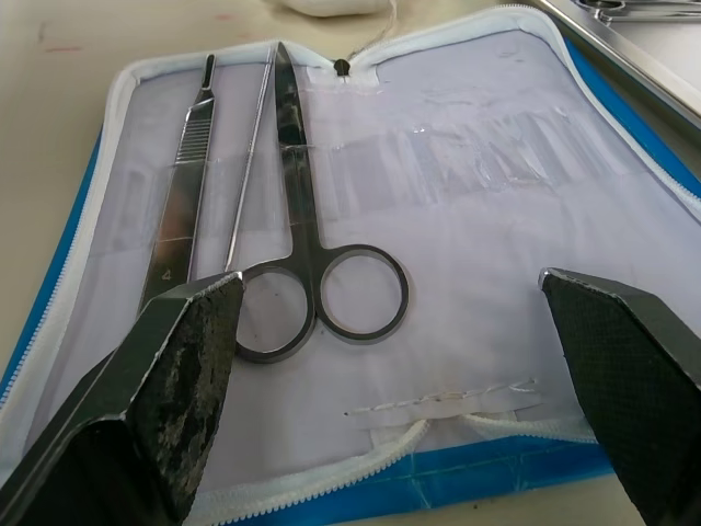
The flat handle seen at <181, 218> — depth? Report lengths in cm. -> about 13 cm
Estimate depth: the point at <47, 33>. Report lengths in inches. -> about 9 in
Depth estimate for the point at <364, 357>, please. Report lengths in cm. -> about 10 cm
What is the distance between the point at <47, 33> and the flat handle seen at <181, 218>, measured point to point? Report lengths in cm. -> about 20 cm
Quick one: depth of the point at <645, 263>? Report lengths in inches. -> about 4 in
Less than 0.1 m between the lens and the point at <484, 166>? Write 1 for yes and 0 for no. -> 0
